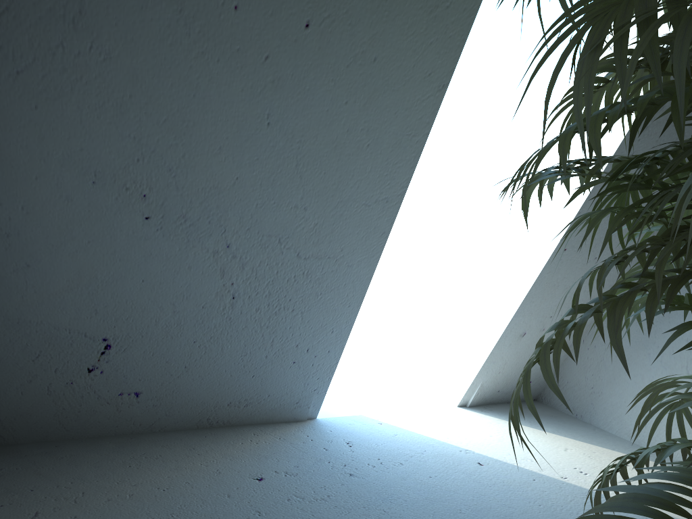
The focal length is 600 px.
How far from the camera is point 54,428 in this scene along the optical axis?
2.01 metres

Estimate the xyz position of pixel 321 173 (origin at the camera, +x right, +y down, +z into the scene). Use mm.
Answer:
(-67, -233, 1620)

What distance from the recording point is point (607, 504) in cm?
63

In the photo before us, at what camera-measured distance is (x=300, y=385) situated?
224 cm

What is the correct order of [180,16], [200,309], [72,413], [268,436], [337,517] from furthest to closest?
[268,436], [72,413], [200,309], [337,517], [180,16]

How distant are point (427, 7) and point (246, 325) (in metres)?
1.09

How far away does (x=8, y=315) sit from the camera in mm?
1646

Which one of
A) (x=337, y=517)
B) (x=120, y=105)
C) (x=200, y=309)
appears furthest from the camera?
(x=200, y=309)

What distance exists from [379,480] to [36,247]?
120 centimetres

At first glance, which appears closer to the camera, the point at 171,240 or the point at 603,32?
the point at 603,32

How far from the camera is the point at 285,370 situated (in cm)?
215

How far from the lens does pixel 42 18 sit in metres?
1.18

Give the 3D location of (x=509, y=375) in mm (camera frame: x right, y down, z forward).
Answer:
(712, 506, 2614)

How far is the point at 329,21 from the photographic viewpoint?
4.43 feet

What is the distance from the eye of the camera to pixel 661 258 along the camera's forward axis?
24.1 inches

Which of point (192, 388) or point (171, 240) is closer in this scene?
point (171, 240)

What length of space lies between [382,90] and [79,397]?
1.36 meters

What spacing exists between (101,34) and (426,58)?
75 centimetres

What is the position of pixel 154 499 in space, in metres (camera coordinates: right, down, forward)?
(-0.53, 0.67, 1.67)

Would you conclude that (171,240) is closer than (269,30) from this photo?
No

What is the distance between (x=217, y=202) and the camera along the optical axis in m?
1.59

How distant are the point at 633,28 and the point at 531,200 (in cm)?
66

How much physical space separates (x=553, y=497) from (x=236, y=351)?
1.09 meters
